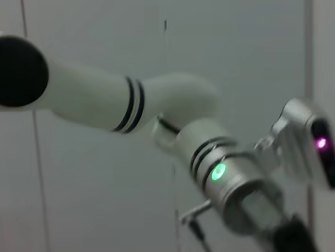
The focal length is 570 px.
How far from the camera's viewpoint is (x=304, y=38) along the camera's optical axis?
139.2cm

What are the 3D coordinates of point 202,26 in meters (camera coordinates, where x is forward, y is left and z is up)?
(1.401, -0.084, 0.241)

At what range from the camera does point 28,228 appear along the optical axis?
5.178ft

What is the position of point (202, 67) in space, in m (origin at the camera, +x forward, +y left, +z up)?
(1.419, -0.086, 0.144)

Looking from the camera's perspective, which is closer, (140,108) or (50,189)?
(140,108)

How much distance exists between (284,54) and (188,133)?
2.786ft

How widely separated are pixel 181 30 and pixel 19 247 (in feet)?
2.44

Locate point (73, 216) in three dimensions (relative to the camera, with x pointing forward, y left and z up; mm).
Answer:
(1565, 257, -247)

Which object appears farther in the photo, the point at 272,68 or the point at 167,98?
the point at 272,68

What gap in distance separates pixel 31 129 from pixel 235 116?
1.759 ft

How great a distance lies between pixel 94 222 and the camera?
156.4 cm

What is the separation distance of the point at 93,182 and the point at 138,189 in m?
0.12

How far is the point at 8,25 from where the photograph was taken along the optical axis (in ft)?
4.70

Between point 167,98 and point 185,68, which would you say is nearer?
point 167,98

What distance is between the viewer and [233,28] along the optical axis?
1.40 metres

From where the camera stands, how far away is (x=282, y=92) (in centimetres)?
140.6

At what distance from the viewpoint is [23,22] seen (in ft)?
4.69

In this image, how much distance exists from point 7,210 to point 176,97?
1.10 metres

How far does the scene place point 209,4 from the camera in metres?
1.39

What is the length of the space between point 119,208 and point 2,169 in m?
0.33

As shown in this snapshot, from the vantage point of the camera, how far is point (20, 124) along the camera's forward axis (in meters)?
1.52
